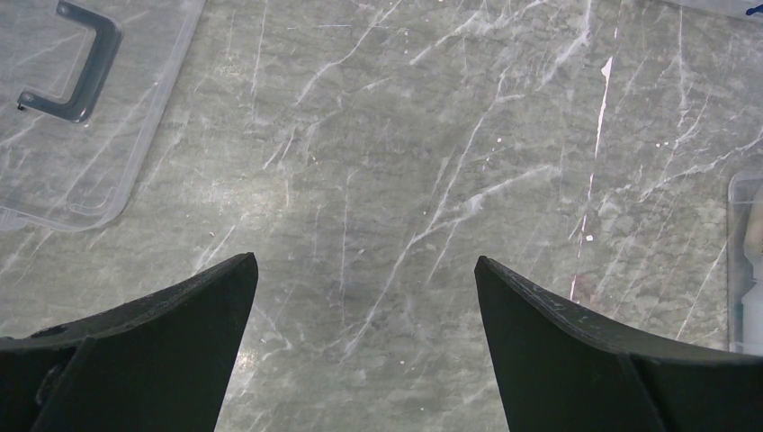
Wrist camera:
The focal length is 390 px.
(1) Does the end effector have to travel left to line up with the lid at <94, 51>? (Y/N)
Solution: Y
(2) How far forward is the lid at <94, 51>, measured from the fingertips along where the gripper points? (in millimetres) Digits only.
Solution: 185
